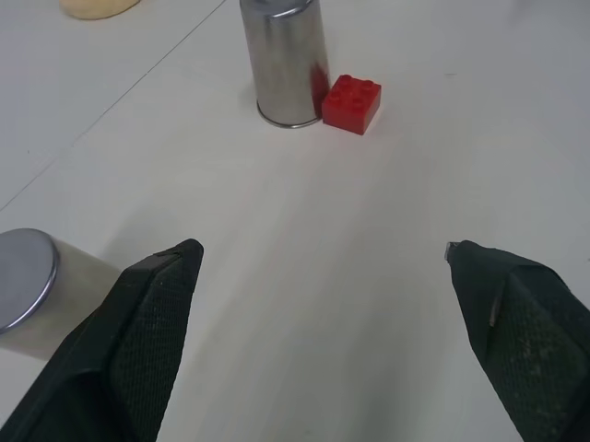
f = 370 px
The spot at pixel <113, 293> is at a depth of 6.9 cm.
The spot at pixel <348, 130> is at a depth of 25.5 cm.
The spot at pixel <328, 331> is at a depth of 19.2 cm.
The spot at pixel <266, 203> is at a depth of 23.7 cm.
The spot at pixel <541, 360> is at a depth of 6.4 cm.
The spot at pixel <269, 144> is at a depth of 26.1 cm.
